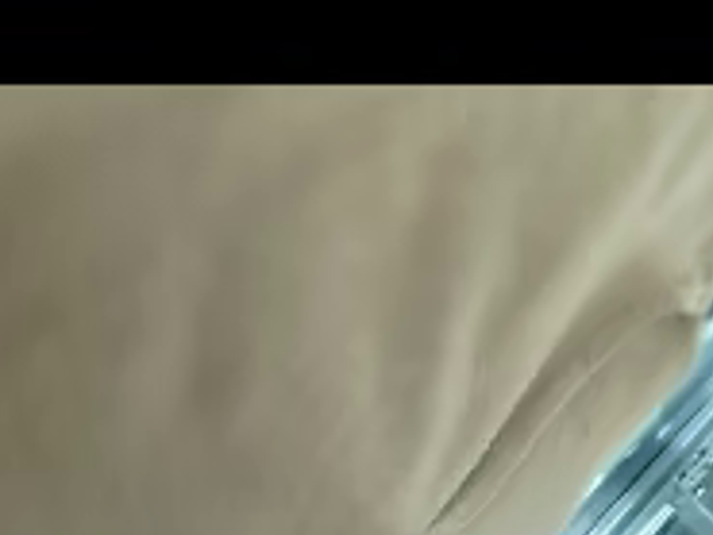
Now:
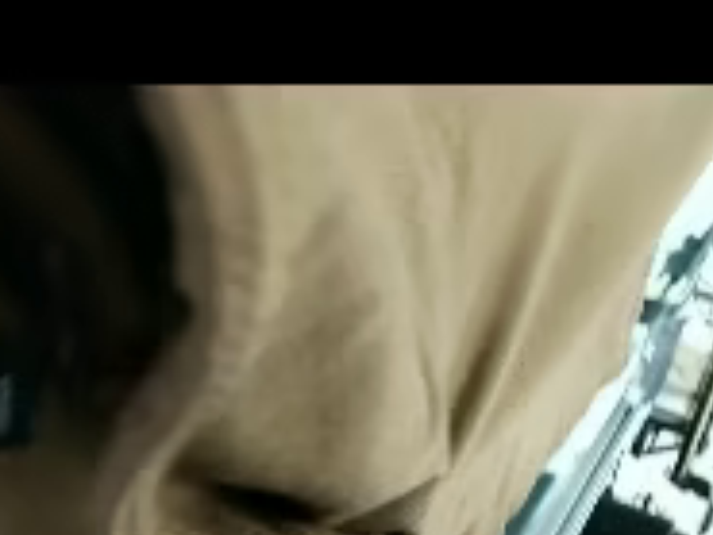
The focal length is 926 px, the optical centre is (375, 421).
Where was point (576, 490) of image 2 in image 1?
out of view
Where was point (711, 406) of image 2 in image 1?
out of view
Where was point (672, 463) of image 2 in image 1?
out of view
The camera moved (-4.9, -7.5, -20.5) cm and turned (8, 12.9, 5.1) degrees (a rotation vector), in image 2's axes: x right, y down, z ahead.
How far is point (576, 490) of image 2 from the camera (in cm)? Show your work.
Same point in image 1: out of view, so can't triangulate
Estimated depth ≈ 81.9 cm
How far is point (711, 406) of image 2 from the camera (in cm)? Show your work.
Same point in image 1: out of view, so can't triangulate
Estimated depth ≈ 298.9 cm
